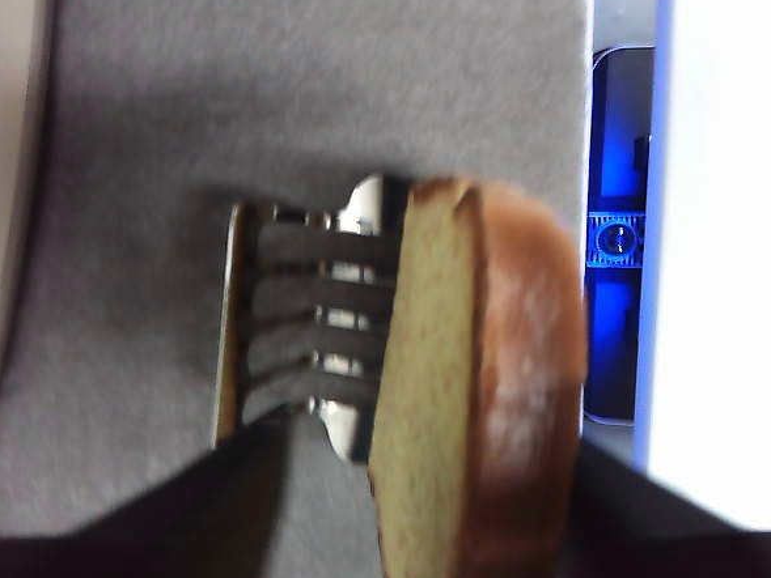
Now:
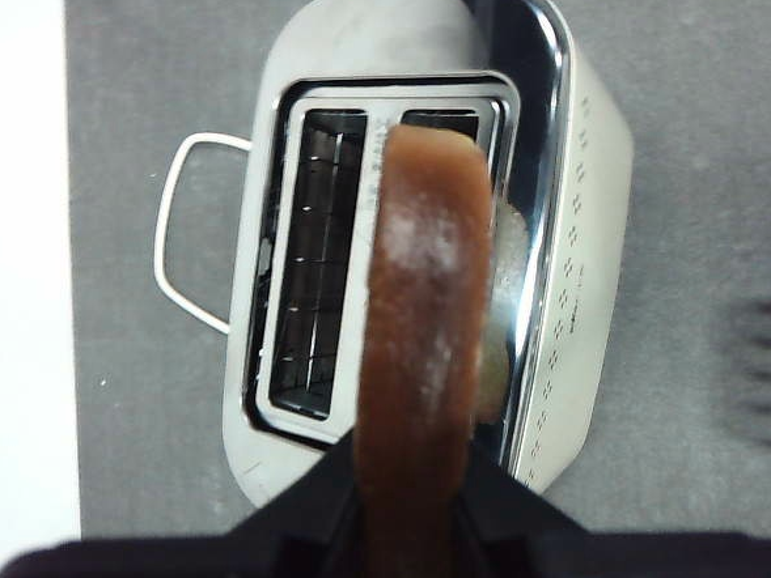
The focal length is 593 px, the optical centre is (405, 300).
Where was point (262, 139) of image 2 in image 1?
out of view
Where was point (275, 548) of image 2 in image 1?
on the gripper
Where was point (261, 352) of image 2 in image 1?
out of view
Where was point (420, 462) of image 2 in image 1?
moved
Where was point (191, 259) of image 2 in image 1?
out of view
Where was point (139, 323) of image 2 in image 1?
out of view
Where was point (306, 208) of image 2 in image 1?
out of view
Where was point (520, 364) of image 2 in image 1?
out of view
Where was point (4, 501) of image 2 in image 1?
out of view
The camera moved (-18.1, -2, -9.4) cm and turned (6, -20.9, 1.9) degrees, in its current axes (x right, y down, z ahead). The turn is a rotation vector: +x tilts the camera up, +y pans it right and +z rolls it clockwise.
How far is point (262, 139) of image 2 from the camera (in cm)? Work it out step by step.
Match in image 1: out of view, so can't triangulate
Depth ≈ 29.4 cm
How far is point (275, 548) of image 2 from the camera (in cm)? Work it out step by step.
Match in image 1: it moves with the camera, so can't triangulate
Depth ≈ 7.2 cm
